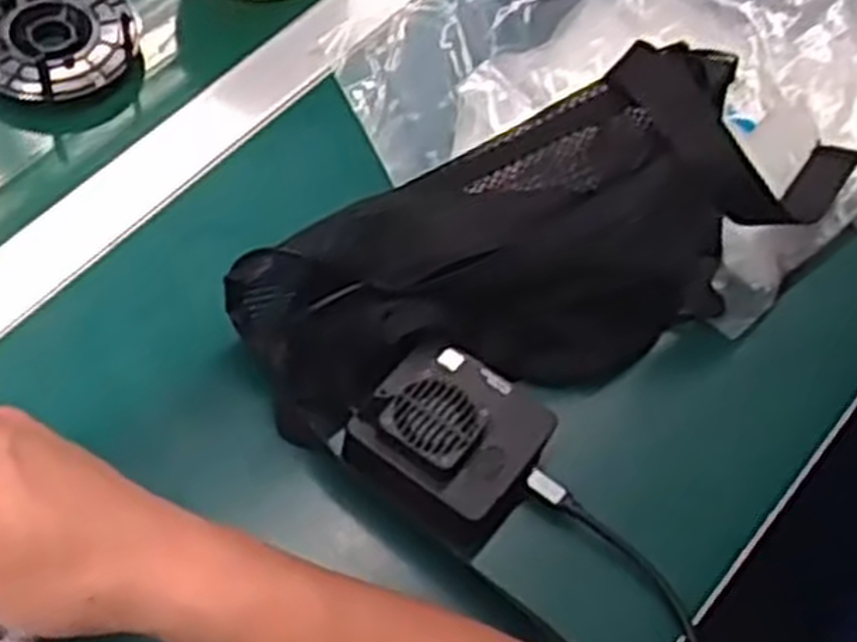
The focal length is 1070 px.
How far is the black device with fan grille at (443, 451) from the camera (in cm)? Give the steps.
Endpoints: (382, 380), (524, 497)
Actual span ~ 8.7 cm
Span in the image = sqrt((524 - 382)**2 + (497 - 380)**2) = 184 px
Depth = focal length * actual span / span in the image = 1070 * 8.7 / 184 = 50.6 cm
